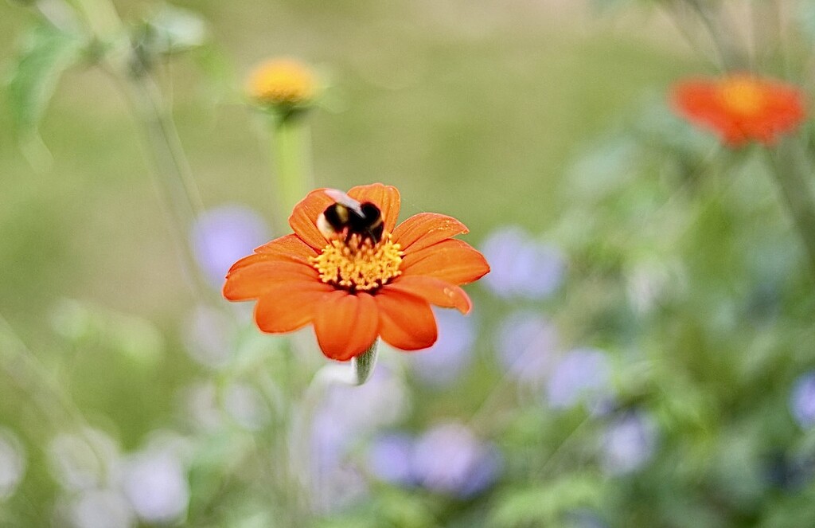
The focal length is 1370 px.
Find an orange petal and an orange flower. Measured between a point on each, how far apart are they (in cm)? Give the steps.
Orange petal: pixel (266, 278), depth ≈ 32.4 cm
Orange flower: pixel (358, 276), depth ≈ 33.3 cm
Difference in the image plane ≈ 2.1 cm
Depth difference = 33.3 − 32.4 = 0.9 cm
Total distance = √(difference in the image plane² + depth difference²) = √(2.1² + 0.9²) = 2.3 cm
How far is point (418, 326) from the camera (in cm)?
31.4
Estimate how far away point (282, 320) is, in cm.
31.4
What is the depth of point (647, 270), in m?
0.472
